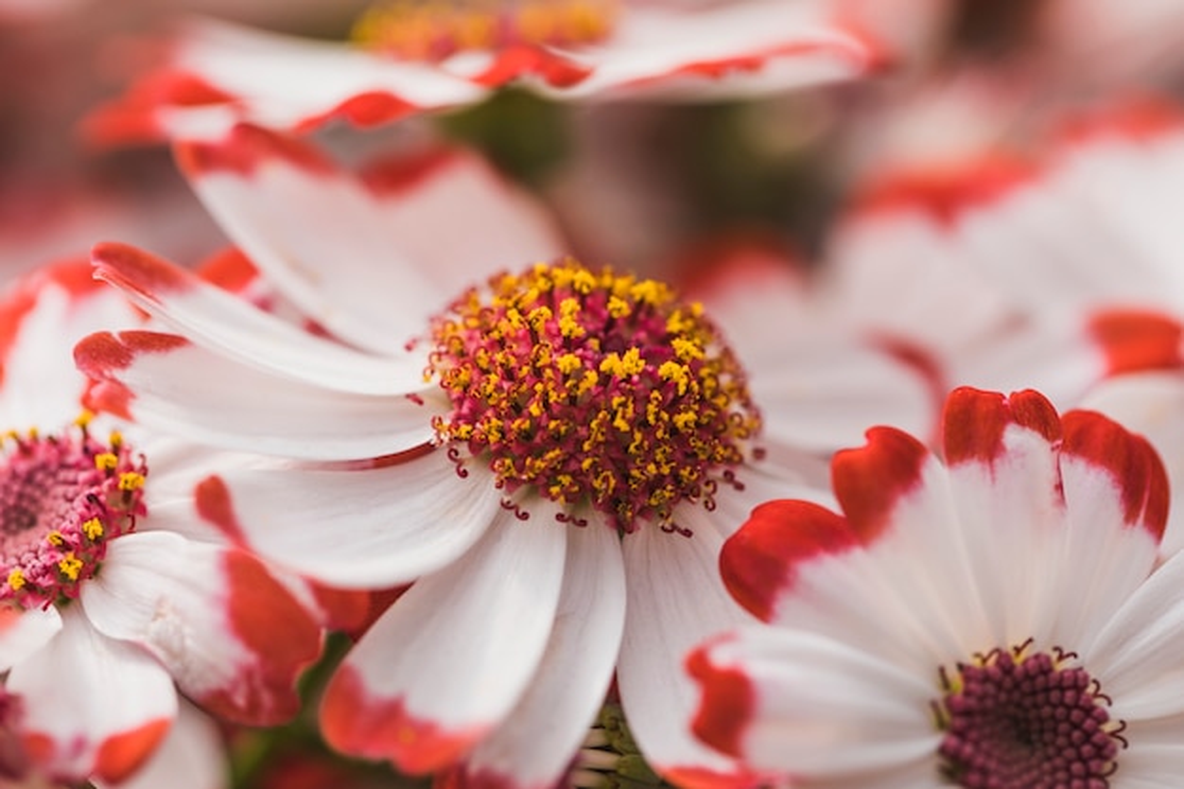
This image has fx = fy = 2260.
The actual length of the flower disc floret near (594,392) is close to 1.4 cm.
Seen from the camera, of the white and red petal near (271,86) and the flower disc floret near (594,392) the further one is the white and red petal.
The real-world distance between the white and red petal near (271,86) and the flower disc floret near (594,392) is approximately 3.2 cm.
